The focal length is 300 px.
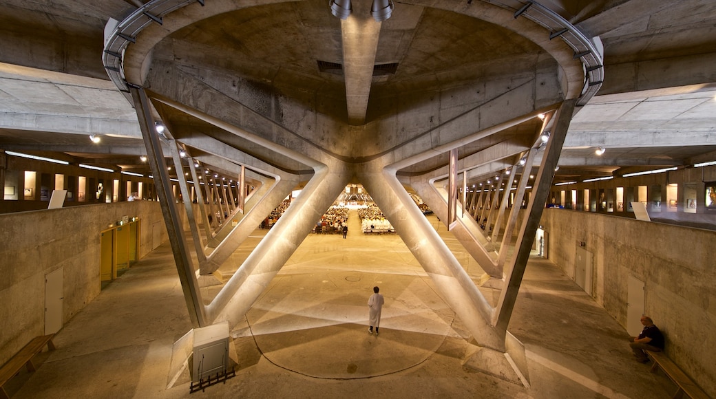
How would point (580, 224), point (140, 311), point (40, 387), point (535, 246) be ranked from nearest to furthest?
point (40, 387)
point (140, 311)
point (580, 224)
point (535, 246)

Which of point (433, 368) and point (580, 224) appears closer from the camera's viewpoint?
point (433, 368)

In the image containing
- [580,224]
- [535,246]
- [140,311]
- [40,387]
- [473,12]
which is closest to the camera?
[473,12]

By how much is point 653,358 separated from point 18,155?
24385 mm

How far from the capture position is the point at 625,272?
360 inches

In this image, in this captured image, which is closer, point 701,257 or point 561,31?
point 561,31

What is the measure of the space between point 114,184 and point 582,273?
3112 cm

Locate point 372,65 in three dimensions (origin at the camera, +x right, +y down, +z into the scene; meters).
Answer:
(0.20, -1.94, 4.39)

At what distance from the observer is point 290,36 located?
4.73m

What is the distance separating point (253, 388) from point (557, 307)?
9759 millimetres

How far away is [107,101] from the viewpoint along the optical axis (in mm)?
7832

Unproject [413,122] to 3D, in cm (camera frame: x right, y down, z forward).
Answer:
(130, -182, 709)

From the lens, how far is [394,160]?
24.2 ft

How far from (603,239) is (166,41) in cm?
1398

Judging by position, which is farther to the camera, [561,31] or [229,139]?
[229,139]

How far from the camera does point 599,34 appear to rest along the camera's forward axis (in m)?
3.60

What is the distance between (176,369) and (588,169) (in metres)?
25.6

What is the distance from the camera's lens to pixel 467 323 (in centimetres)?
670

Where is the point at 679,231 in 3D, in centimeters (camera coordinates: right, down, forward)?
(715, 71, 673)

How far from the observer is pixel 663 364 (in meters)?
6.01

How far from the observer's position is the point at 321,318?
880 cm

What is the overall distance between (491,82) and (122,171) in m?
28.9

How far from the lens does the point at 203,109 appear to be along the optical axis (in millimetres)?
5695
